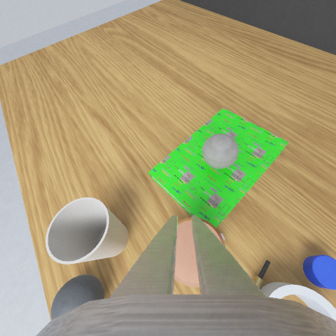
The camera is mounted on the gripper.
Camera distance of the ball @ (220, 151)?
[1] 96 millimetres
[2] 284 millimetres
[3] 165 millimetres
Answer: [2]
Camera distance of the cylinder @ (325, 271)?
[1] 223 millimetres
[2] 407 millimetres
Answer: [1]
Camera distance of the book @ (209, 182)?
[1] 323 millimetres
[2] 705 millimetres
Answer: [1]
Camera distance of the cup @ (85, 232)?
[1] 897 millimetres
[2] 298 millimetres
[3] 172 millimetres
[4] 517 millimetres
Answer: [2]
